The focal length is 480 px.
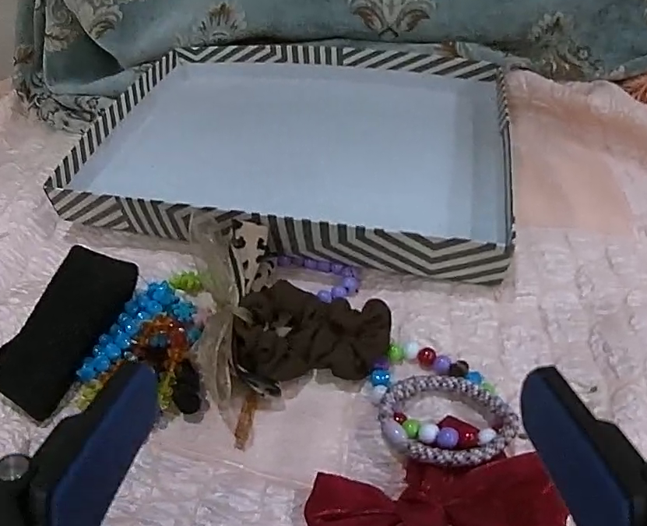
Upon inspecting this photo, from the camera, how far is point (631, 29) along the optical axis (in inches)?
15.39

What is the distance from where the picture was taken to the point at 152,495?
19.6 centimetres

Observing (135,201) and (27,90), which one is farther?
(27,90)

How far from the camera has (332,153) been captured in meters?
0.361

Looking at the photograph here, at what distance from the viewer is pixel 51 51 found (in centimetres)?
45.8

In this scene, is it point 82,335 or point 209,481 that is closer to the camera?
point 209,481

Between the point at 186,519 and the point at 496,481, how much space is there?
0.135 m

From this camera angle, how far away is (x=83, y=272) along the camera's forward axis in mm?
263

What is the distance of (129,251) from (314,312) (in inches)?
5.80

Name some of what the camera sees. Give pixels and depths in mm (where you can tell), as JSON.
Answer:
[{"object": "red bow", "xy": [416, 520], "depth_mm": 165}, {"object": "grey woven bracelet", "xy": [448, 419]}, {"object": "brown scrunchie", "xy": [315, 333], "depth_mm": 238}]

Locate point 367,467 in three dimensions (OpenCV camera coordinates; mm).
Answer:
(20, 93, 202)

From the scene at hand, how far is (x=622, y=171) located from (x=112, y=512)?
414mm

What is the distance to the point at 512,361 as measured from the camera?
0.233m

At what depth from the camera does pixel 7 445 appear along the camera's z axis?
8.35 inches

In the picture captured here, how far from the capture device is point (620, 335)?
0.230 m

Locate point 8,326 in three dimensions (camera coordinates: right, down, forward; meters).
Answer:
(-0.209, 0.045, 0.264)

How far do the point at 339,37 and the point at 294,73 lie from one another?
0.192ft

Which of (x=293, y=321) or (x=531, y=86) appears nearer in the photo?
(x=293, y=321)
